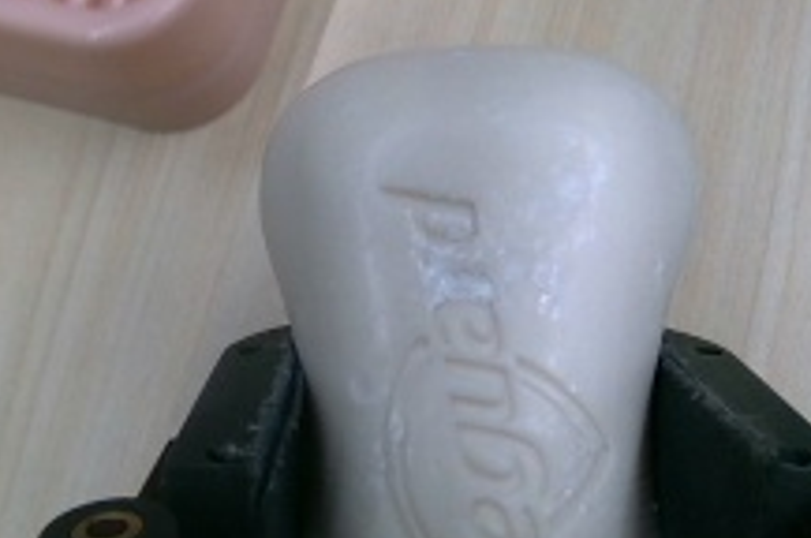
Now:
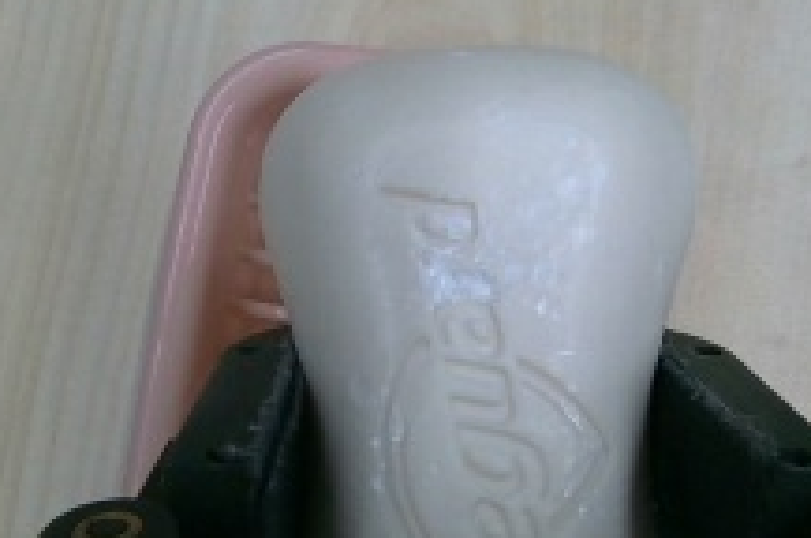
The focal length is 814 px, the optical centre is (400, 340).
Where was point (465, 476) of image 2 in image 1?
moved
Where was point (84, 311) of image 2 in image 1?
out of view
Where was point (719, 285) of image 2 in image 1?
out of view
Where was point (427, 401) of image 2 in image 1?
moved
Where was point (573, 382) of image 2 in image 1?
moved
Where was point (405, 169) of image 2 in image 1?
moved
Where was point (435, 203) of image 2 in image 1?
moved
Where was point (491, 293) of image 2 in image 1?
moved
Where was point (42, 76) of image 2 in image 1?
out of view
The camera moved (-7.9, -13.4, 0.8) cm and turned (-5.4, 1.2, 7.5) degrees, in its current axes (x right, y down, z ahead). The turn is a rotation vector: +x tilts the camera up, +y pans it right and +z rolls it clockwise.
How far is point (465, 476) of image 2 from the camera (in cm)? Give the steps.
Same point in image 1: it moved, so can't triangulate
Depth by eye: about 7.1 cm
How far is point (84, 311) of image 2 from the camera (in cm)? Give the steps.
Same point in image 1: out of view, so can't triangulate
Depth by eye: about 17.7 cm
